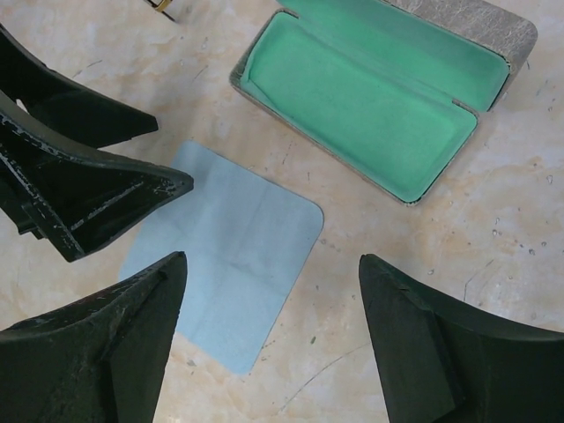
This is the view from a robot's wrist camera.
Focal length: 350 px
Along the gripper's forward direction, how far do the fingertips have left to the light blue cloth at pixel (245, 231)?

Approx. 7.4 centimetres.

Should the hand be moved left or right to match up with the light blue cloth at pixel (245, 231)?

Left.

